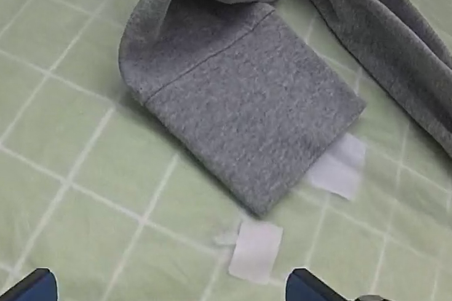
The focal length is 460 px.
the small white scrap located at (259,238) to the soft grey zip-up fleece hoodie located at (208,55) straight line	3.8 inches
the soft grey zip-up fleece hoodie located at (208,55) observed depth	9.1 inches
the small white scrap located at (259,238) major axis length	1.1 inches
